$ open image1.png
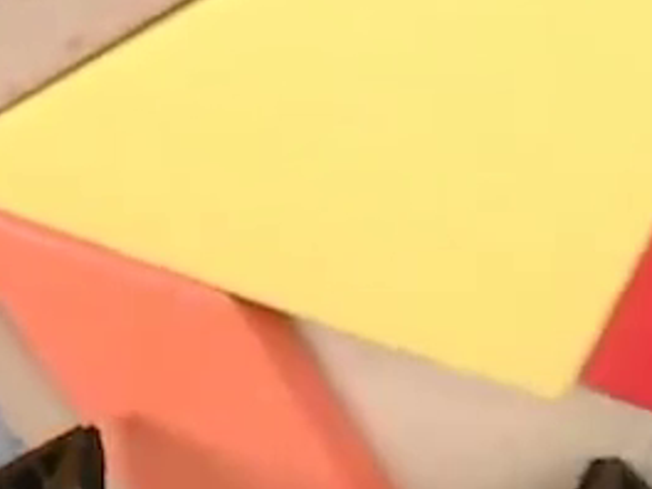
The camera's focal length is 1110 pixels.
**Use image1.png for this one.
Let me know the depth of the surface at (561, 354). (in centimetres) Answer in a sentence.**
Looking through the camera, the surface at (561, 354) is about 10.5 centimeters away.

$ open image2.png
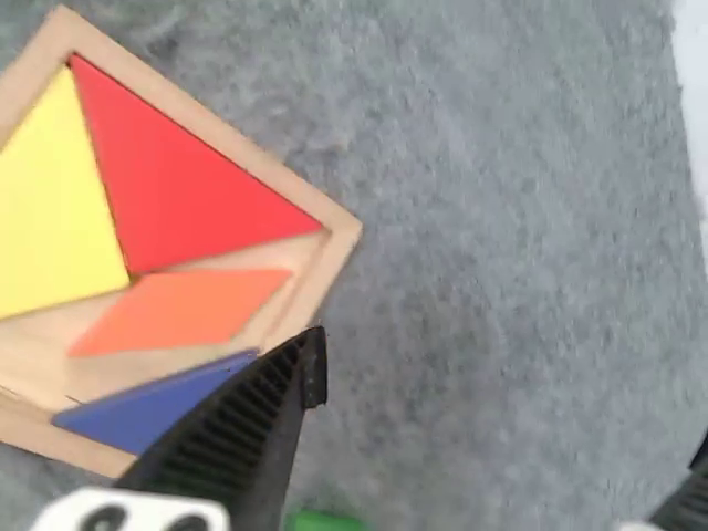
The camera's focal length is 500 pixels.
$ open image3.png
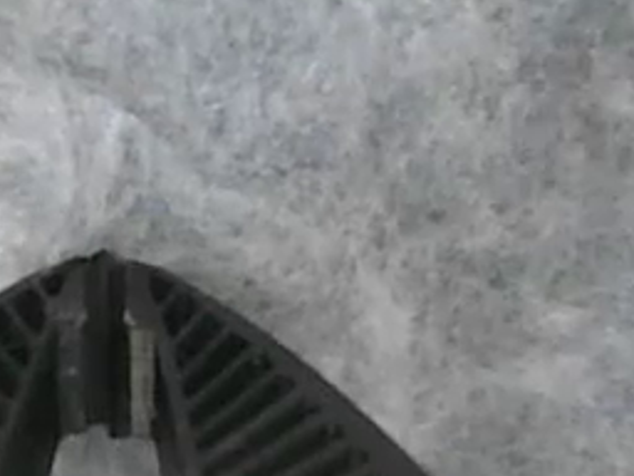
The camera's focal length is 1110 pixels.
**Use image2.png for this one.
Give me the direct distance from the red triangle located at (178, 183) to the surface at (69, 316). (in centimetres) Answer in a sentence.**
The red triangle located at (178, 183) and the surface at (69, 316) are 5.5 centimeters apart.

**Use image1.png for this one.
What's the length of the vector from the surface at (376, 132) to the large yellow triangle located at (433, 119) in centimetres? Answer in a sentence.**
distance from the surface at (376, 132) to the large yellow triangle located at (433, 119) is roughly 0.5 centimeters

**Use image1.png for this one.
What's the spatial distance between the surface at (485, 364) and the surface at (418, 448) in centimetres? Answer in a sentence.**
A string stretched from the surface at (485, 364) to the surface at (418, 448) would measure 2.2 centimeters.

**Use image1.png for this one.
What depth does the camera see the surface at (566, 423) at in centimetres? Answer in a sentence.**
From where the picture was taken, the surface at (566, 423) is about 11.9 centimeters away.

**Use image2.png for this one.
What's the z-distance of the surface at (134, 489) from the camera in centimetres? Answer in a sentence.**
The depth at the surface at (134, 489) is 7.4 centimeters.

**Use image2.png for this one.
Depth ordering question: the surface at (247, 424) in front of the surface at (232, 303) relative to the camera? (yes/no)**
Yes

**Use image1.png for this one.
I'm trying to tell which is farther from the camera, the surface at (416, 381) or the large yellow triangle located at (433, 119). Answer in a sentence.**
Comparing the surface at (416, 381) with the large yellow triangle located at (433, 119), the object at greater depth is the surface at (416, 381).

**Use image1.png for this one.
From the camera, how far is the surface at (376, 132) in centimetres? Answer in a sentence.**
In camera coordinates, the surface at (376, 132) has a depth of 9.8 centimeters.

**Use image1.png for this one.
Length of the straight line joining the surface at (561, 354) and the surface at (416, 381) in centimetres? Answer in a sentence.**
Going straight from the surface at (561, 354) to the surface at (416, 381) covers 2.0 centimeters.

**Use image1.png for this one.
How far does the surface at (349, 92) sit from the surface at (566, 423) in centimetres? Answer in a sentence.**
Measured in 3D, the distance from the surface at (566, 423) to the surface at (349, 92) is 4.5 centimeters.

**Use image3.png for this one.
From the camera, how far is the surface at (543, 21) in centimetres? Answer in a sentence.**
The camera is separated from the surface at (543, 21) by 11.9 centimeters.

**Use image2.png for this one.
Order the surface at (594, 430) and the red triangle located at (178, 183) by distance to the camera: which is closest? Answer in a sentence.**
Of the surface at (594, 430) and the red triangle located at (178, 183), the one in front from the camera's view is the red triangle located at (178, 183).

